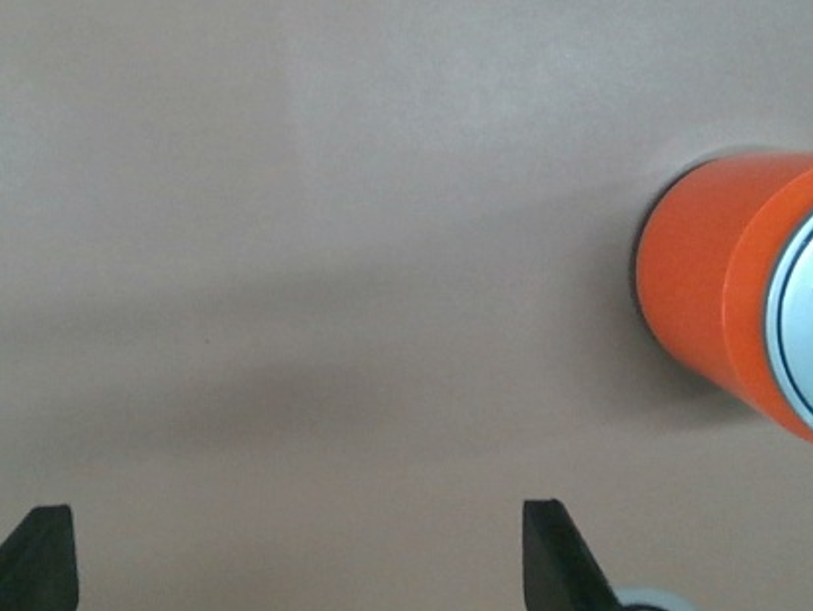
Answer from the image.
Operator: In the approach direction, what's the distance between the fingertips and the can located at [806, 277]?
Robot: In the pointing direction, the distance still to close between the jaws and the can located at [806, 277] is 24.2 cm.
Operator: Give the up/down error between the gripper's forward axis and the can located at [806, 277], measured in the wrist camera view.
Robot: To line the gripper up with the can located at [806, 277] in its own frame, it must move 0.9 cm up.
Operator: how far left-right is the can located at [806, 277] relative to the hand
Robot: Compared with the fingertips, the can located at [806, 277] sits off to the side by 25.8 cm right.
